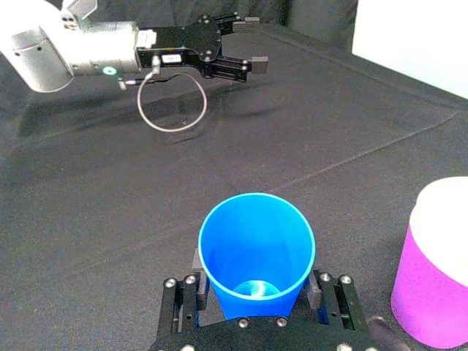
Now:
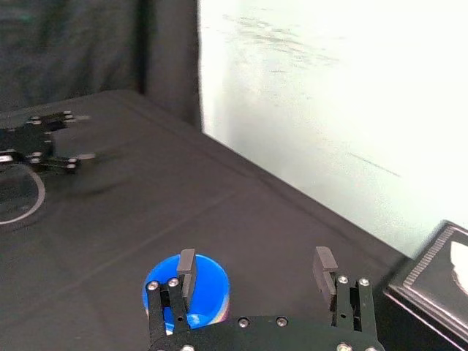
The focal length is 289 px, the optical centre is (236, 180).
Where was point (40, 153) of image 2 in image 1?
[211, 52]
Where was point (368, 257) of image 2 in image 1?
out of view
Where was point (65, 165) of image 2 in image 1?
[237, 66]
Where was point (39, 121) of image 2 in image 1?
[209, 21]
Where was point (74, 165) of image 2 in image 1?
[246, 67]
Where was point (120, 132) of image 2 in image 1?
[270, 60]
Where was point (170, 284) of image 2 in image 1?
on the gripper
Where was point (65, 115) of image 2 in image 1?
[234, 16]
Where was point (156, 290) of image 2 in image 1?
on the gripper
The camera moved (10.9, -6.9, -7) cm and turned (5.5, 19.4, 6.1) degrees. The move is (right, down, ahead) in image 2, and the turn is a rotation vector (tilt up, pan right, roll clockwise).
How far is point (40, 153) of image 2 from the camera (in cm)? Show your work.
In image 1: (211, 52)
Lens distortion: small
Corrected for the turn = (211, 52) rotated by (-5.5, -19.4, -6.1) degrees = (95, 82)
Parallax in y = 82 − 153 = -71 px
Pixels from centre = 82 − 180 = -98 px
Depth = (focal length × move down − pixels from centre × move ahead) / parallax = (289 × (-6.9) − (-98) × (-7)) / (-71) = (-1994.1 − 686) / (-71) = -2680.1 / (-71) = 37.7 cm
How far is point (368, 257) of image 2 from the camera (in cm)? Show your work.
In image 1: out of view, so can't triangulate
Estimated depth ≈ 38.1 cm
